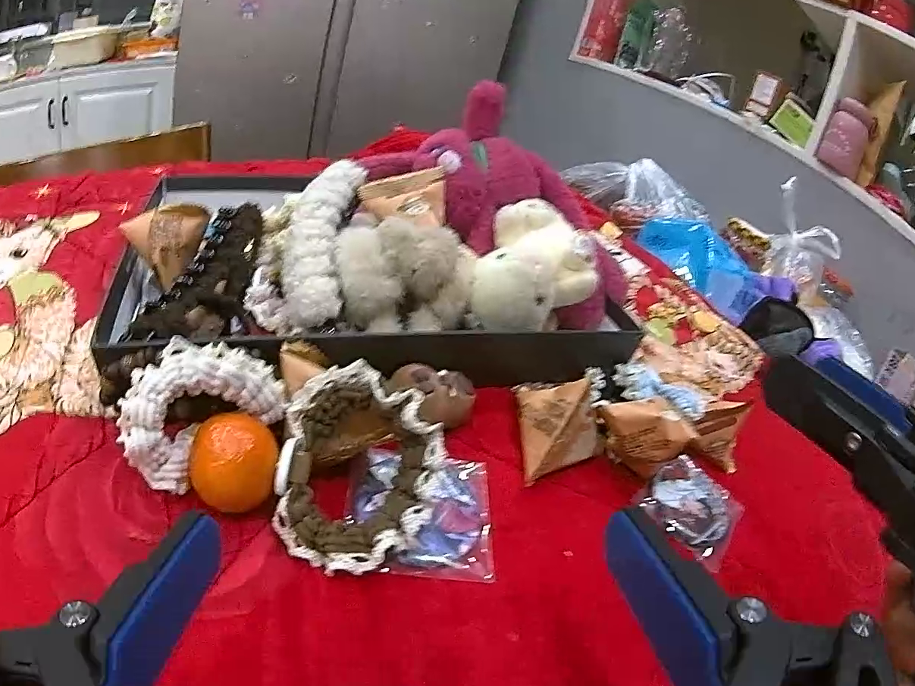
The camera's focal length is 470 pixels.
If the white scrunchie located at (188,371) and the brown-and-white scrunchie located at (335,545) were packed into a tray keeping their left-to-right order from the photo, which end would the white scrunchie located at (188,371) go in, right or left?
left

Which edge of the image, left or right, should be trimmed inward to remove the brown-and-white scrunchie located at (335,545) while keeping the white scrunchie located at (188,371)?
right

